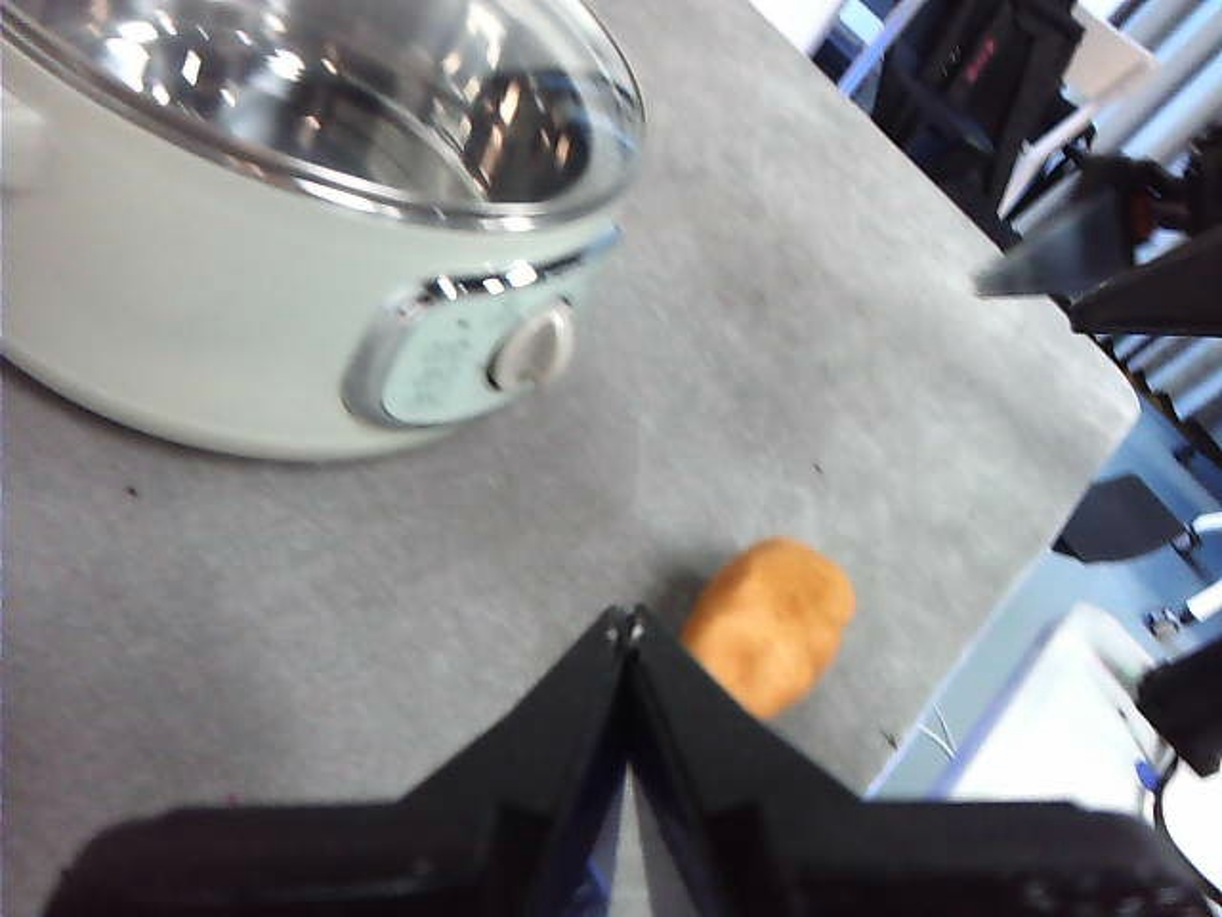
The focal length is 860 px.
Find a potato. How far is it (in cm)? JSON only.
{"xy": [768, 623], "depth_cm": 34.8}
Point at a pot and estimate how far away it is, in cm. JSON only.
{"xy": [285, 270], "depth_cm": 24.5}
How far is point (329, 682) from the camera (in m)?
0.293
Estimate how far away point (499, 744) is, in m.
0.089
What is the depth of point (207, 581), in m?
0.293
